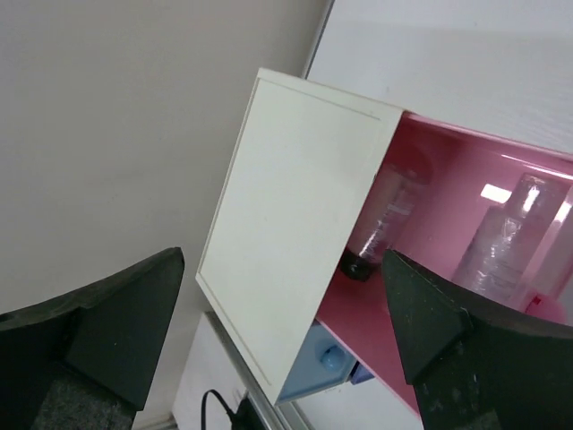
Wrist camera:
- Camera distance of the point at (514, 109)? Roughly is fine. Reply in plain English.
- Maybe 30 centimetres.
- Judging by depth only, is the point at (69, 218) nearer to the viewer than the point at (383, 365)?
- No
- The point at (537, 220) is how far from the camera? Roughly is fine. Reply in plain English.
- It's 18 centimetres away.
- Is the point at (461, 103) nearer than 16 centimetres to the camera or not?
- No
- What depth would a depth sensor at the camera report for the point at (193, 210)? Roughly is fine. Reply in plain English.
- Roughly 59 centimetres from the viewpoint.
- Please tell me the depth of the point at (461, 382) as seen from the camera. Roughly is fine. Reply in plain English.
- It's 8 centimetres away.
